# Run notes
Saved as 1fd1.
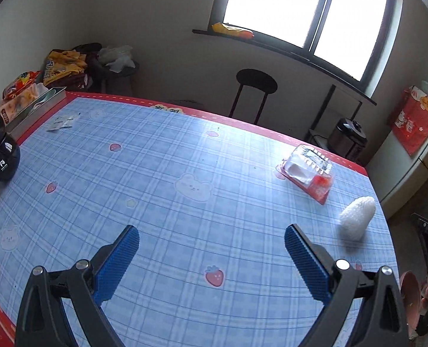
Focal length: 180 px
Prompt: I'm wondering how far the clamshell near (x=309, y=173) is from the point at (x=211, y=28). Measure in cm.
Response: 105

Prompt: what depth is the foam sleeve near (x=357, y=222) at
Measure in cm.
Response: 27

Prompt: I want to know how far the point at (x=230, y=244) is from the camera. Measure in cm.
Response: 25

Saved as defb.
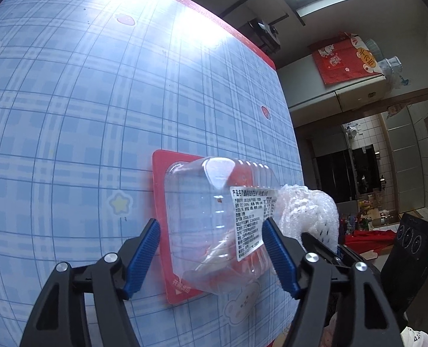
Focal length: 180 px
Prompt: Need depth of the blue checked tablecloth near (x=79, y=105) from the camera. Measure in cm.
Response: 10

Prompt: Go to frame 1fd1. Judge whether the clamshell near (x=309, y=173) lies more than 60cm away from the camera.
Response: No.

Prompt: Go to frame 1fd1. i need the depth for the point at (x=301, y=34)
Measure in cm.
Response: 92

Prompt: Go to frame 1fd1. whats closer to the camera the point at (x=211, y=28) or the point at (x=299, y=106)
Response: point at (x=211, y=28)

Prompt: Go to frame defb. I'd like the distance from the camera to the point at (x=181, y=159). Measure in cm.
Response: 15

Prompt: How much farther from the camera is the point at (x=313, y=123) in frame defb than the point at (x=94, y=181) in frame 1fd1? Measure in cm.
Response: 148

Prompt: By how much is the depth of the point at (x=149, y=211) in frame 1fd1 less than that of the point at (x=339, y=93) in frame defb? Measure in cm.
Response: 84

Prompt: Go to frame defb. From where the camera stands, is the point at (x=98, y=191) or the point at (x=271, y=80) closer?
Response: point at (x=98, y=191)

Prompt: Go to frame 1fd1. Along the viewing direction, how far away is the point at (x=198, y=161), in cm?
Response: 36

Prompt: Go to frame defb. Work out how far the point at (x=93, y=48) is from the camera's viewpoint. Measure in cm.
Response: 11

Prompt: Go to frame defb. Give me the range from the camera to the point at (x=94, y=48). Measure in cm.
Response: 11

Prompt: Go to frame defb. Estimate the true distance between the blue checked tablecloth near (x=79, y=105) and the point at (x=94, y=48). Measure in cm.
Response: 7

